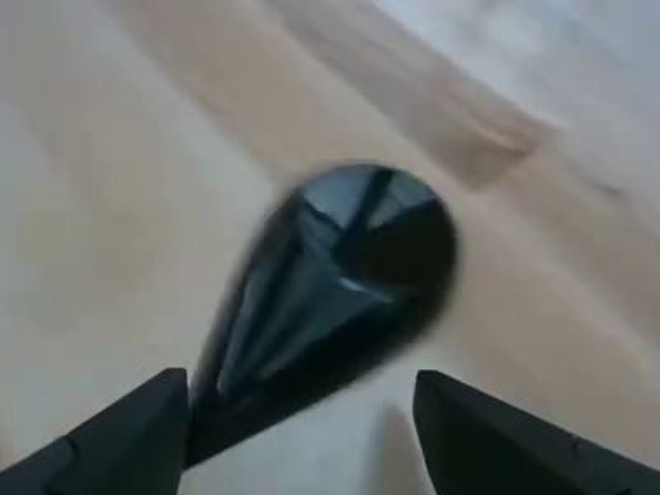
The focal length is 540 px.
Estimate the glossy black teardrop plate's real width, not how big it looks in the image.
(1) 42 millimeters (2) 21 millimeters
(1)
How far off is the glossy black teardrop plate from whoever took this picture?
(1) 241 millimeters (2) 71 millimeters (3) 131 millimeters
(3)
